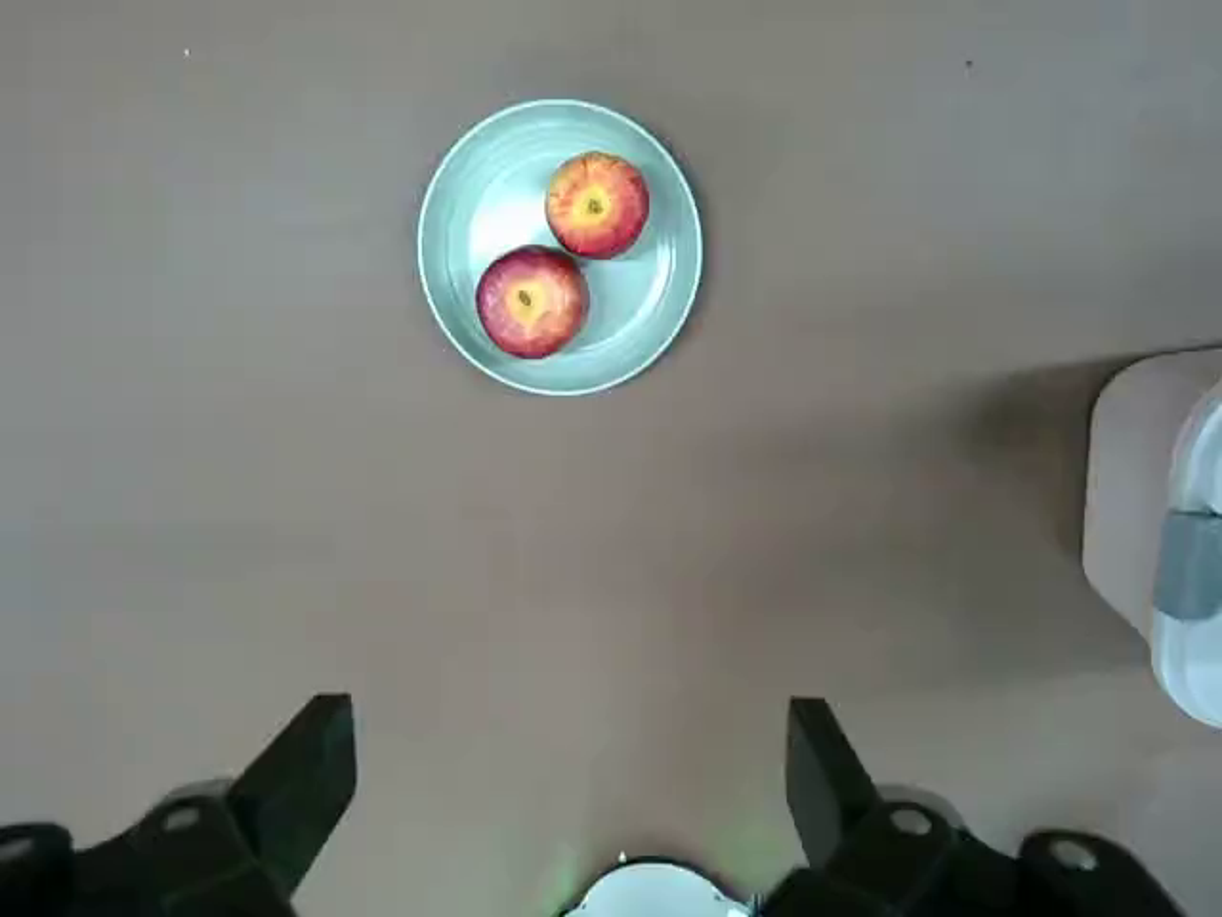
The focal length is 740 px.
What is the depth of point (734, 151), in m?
0.517
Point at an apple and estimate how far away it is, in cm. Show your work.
Location: (596, 191)
Opposite edges: (597, 151), (597, 256)
Span in pixels = 256 - 151 = 105 px
True span ≈ 6.4 cm
Depth = focal length * true span / span in pixels = 740 * 6.4 / 105 = 45.1 cm
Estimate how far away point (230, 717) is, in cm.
66.6
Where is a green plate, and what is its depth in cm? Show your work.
Location: (482, 211)
Opposite edges: (560, 100), (560, 394)
Span in pixels = 394 - 100 = 294 px
True span ≈ 19.9 cm
Depth = focal length * true span / span in pixels = 740 * 19.9 / 294 = 50.1 cm
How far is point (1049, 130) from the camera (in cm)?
50.4
